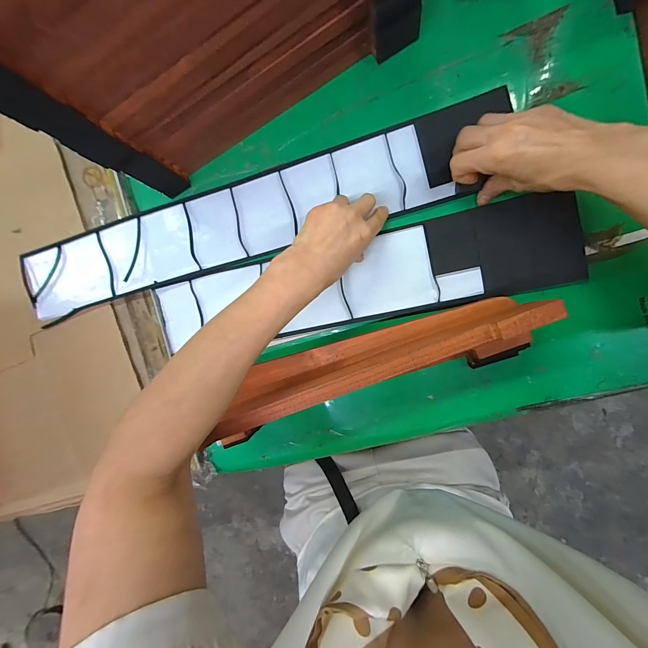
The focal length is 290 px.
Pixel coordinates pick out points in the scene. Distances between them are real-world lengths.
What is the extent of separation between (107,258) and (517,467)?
1221mm

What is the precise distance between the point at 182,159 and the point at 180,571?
0.396m

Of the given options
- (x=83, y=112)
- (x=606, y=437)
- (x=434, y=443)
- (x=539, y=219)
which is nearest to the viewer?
(x=83, y=112)

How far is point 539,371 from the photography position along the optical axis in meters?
0.322

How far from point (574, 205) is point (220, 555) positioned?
60.63 inches

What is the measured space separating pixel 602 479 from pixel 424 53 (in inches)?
49.75

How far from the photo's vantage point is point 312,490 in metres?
0.484

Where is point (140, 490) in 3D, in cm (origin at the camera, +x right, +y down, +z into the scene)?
(-10.9, 9.9, 17.4)

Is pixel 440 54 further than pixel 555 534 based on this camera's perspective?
No

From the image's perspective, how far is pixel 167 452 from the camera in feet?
0.617

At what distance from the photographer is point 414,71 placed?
12.85 inches

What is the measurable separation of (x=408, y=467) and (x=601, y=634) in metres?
0.333

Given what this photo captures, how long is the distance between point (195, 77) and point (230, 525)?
137.9cm

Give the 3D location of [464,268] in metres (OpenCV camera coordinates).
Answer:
(0.157, -0.062, 0.327)

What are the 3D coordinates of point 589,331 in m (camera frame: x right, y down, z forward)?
(0.281, 0.008, 0.311)

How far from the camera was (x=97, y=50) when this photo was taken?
0.219m

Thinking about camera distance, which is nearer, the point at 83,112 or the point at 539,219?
the point at 83,112

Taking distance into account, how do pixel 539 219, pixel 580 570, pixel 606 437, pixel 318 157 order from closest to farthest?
pixel 580 570 → pixel 539 219 → pixel 318 157 → pixel 606 437

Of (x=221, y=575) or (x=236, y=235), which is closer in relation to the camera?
(x=236, y=235)

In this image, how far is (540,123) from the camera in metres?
0.237

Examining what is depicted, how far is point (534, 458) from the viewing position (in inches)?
37.50

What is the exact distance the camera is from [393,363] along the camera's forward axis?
0.827 feet

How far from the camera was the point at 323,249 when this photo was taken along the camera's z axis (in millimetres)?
260
